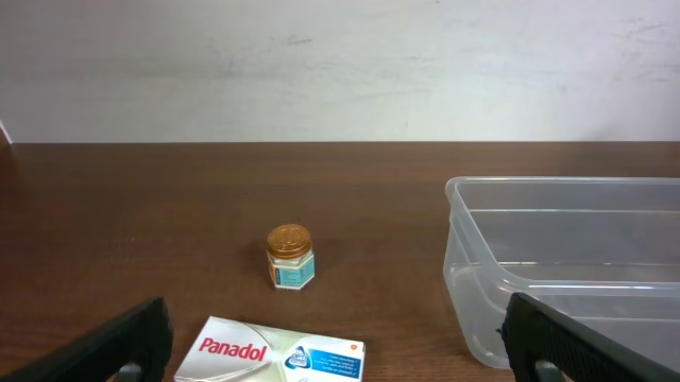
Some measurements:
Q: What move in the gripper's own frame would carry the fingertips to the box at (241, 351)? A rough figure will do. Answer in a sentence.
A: From the current fingertip position, the box at (241, 351) is reached by moving 68 mm to the left, 132 mm down and 94 mm forward.
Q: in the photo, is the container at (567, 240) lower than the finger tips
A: No.
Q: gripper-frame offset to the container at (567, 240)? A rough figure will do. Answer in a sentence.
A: The TCP reaches the container at (567, 240) after a tool-frame translation of 235 mm to the right, 128 mm down and 226 mm forward.
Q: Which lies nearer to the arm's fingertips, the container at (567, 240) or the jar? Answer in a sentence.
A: The jaws are nearer to one of the container at (567, 240) and the jar, namely the jar.
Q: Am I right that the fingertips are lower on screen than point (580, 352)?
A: No.
